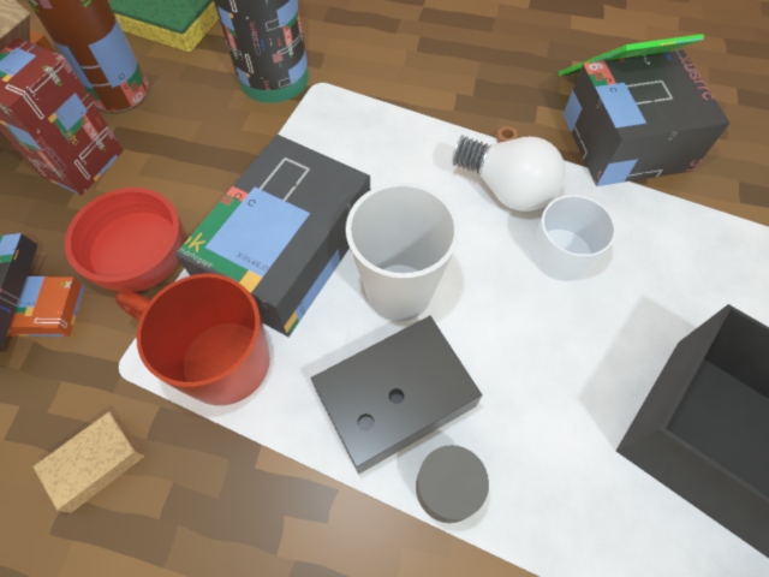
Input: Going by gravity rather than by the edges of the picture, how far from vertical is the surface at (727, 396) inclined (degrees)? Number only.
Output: 90
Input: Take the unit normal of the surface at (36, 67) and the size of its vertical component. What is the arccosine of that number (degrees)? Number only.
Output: 0
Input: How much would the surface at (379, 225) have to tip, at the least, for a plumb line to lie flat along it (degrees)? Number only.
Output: 7
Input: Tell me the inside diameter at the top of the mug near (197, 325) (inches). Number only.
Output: 2.7
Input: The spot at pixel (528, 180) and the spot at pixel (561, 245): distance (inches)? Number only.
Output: 2.5
